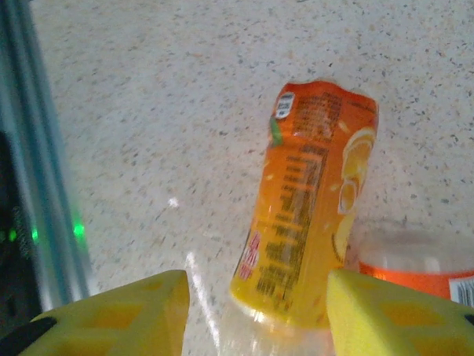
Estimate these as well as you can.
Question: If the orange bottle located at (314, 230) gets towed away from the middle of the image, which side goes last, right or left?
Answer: Left.

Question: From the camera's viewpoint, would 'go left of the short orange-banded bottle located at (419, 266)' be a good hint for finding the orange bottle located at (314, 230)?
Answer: Yes.

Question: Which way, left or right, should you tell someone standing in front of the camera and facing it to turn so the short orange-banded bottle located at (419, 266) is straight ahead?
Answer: Left.

